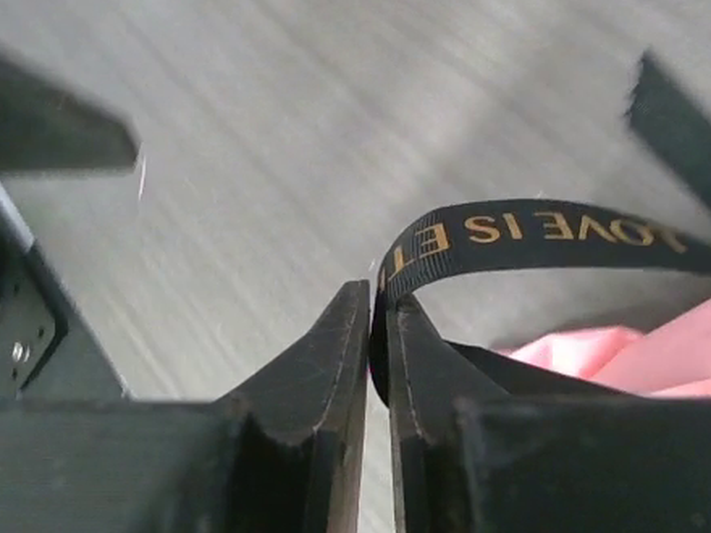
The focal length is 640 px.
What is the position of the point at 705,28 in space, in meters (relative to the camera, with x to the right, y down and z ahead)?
(0.132, -0.090, 0.225)

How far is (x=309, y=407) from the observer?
0.079 m

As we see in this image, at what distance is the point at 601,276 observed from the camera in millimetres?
248

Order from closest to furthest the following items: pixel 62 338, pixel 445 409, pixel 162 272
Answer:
pixel 445 409, pixel 162 272, pixel 62 338

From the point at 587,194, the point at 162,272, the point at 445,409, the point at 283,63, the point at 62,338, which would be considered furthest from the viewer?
the point at 62,338

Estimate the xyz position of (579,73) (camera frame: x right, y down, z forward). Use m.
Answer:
(0.092, -0.079, 0.251)

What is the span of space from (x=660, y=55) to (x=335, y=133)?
151 mm

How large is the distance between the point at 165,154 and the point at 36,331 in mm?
155

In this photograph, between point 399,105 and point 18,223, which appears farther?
point 18,223

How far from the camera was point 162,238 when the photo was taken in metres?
0.377

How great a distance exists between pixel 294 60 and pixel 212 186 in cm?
8.5

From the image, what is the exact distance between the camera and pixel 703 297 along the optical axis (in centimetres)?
22.9

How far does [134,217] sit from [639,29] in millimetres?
295

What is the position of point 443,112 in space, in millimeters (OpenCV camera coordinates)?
(40, -70, 282)

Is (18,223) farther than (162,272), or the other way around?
(18,223)

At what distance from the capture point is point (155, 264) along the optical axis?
1.246 ft

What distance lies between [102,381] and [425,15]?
0.290 meters

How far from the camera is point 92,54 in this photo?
1.350 ft

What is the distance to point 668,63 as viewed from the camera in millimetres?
233

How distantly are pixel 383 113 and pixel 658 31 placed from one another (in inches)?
4.88

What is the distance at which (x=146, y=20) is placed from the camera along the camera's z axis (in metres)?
0.385

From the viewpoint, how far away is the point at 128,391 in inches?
15.44

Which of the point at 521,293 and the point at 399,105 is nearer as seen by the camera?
the point at 521,293
